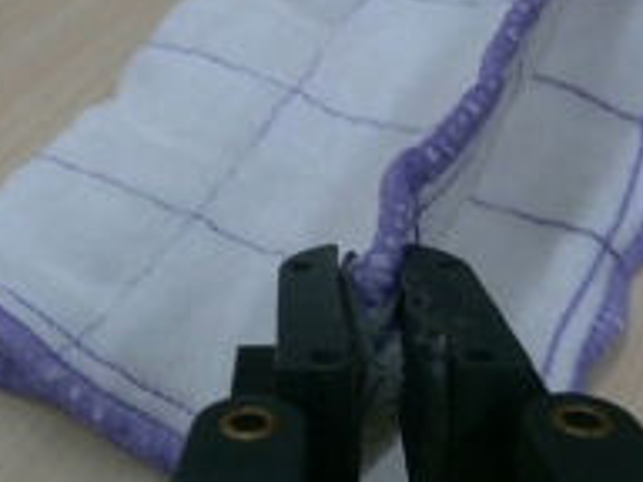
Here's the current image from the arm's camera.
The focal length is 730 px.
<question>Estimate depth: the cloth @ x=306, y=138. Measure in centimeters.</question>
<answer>It's 18.1 cm away.</answer>
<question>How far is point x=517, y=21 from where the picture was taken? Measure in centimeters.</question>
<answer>Somewhere near 17.6 cm.</answer>
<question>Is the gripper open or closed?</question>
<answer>Mostly closed, pinching something.</answer>
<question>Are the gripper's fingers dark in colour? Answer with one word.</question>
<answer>Yes</answer>
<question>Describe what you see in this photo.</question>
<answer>A white cloth with a grid of thin purple lines and a thick purple edge lies on a light wood-look surface. Two dark gripper fingers at the bottom of the view are pinching part of the cloth's edge. The cloth looks folded or bunched where it is held.</answer>
